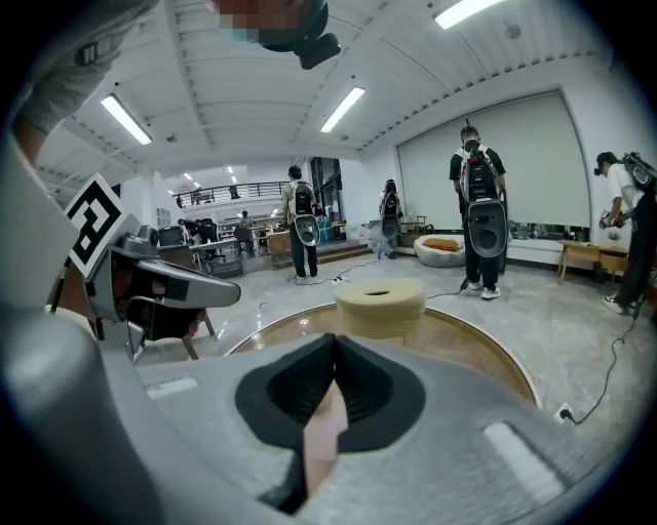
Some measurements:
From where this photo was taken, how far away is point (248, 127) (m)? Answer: approximately 2.37 m
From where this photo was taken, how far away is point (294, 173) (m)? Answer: approximately 2.17 m
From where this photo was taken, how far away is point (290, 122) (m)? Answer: approximately 2.51 m
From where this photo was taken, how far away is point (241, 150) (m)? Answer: approximately 2.94 m
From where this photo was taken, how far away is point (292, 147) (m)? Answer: approximately 3.40 m
